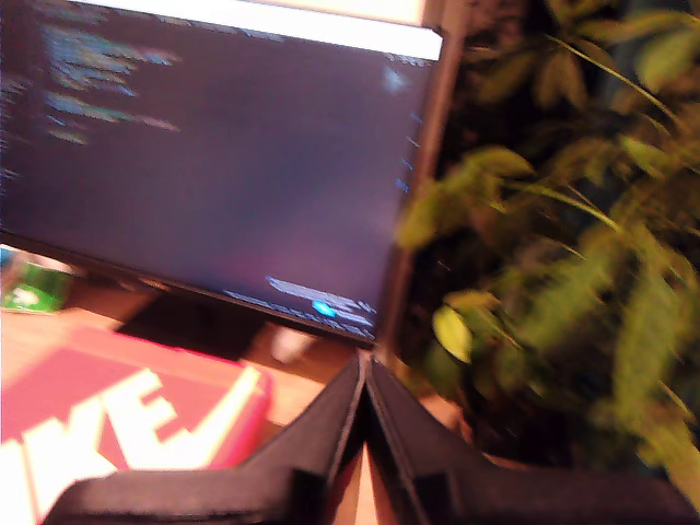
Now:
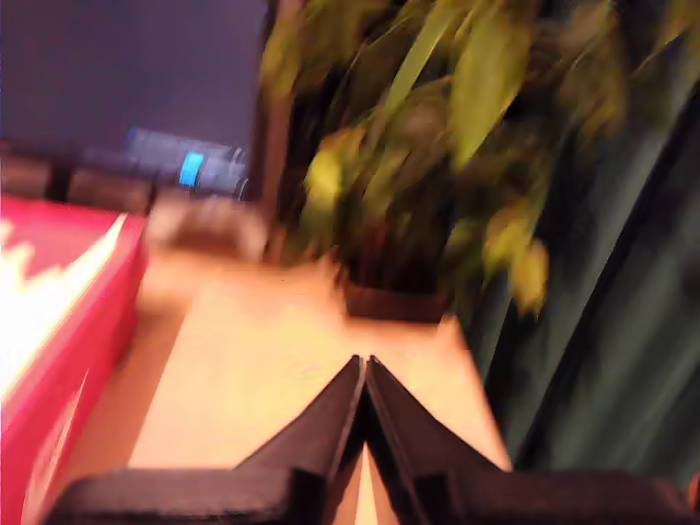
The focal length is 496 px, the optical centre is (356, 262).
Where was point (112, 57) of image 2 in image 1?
[257, 215]
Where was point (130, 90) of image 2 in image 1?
[270, 243]
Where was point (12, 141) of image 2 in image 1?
[165, 279]
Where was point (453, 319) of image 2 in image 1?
hidden
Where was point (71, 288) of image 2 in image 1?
[198, 460]
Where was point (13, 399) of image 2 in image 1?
out of view
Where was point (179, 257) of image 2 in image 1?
[299, 384]
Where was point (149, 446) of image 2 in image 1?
out of view
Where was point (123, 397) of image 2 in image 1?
out of view
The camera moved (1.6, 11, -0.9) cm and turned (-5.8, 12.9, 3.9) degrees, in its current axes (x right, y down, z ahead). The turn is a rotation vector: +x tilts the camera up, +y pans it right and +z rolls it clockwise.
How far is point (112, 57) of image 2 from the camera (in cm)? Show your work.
In image 1: (257, 215)
Lens distortion: small
Corrected for the turn = (257, 215) rotated by (5.8, -12.9, -3.9) degrees = (126, 169)
Disparity in y = 169 - 57 = 112 px
Pixels from centre = 169 - 262 = -93 px
Depth = (focal length * move down - pixels from centre * move ahead) / disparity = (496 * 11 - (-93) * (-0.9)) / 112 = (5456 - 83.7) / 112 = 5372.3 / 112 = 48.0 cm
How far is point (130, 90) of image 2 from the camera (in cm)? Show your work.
In image 1: (270, 243)
Lens distortion: small
Corrected for the turn = (270, 243) rotated by (5.8, -12.9, -3.9) degrees = (144, 199)
Disparity in y = 199 - 90 = 109 px
Pixels from centre = 199 - 262 = -63 px
Depth = (focal length * move down - pixels from centre * move ahead) / disparity = (496 * 11 - (-63) * (-0.9)) / 109 = (5456 - 56.7) / 109 = 5399.3 / 109 = 49.5 cm
